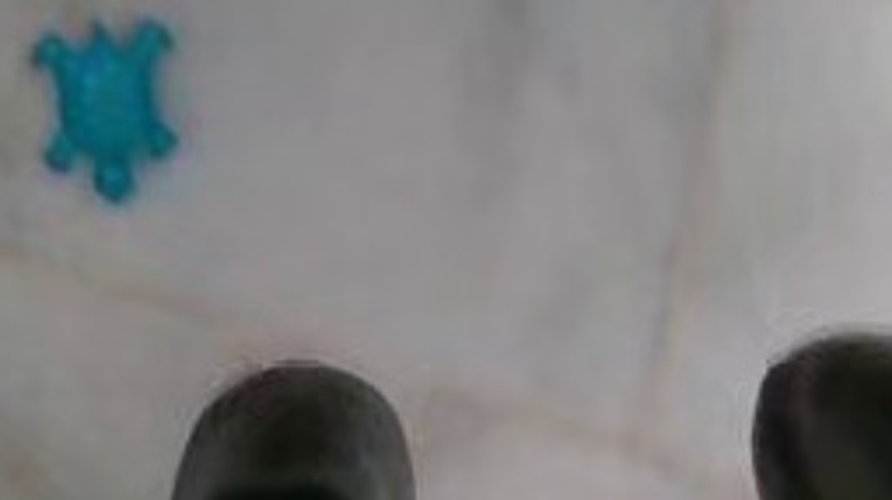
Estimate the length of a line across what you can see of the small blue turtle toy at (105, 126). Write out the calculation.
True size ≈ 8.5 cm
Opposite edges: (102, 26), (108, 200)
Size in pixels = √((108 − 102)² + (200 − 26)²) = 174 px
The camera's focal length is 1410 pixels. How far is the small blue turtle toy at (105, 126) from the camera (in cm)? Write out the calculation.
Distance from the camera = focal length × true size ÷ size in pixels = 1410 × 8.5 ÷ 174 = 68.9 cm
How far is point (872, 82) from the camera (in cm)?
66.0
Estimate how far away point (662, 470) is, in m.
0.640
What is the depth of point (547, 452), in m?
0.644
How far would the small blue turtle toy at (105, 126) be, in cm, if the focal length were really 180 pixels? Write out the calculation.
Distance from the camera = focal length × true size ÷ size in pixels = 180 × 8.5 ÷ 174 = 8.8 cm
